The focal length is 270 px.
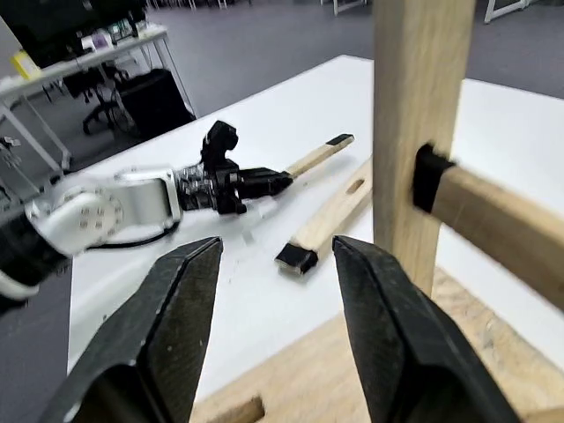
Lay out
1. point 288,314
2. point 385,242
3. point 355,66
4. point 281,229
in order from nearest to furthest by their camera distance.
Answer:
point 385,242 < point 288,314 < point 281,229 < point 355,66

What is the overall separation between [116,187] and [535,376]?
35.6cm

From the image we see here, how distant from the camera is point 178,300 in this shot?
0.06 metres

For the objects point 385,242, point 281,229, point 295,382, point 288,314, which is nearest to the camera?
point 385,242

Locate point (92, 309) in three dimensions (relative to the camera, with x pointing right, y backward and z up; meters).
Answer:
(-0.222, -0.318, -0.097)

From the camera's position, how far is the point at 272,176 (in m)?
0.34

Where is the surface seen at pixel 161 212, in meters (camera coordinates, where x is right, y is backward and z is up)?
(-0.134, -0.302, 0.017)

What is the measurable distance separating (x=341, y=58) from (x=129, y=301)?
31.35 inches

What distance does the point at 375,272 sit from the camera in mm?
67

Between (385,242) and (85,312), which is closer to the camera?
(385,242)

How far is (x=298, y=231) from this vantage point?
29.3 centimetres

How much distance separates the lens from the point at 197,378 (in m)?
0.07

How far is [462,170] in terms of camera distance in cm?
10.5

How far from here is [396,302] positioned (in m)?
0.06

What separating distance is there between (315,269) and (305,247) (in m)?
0.03

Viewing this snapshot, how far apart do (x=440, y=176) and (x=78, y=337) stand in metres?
0.37

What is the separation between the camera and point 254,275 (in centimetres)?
29.6

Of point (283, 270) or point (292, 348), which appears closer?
point (292, 348)

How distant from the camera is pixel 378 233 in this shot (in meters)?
0.15

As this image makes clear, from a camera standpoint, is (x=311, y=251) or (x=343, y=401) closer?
(x=343, y=401)

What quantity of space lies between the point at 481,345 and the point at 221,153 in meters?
0.30

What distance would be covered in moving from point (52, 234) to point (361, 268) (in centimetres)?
27.4

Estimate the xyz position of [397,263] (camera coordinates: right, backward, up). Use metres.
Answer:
(0.031, -0.072, -0.010)
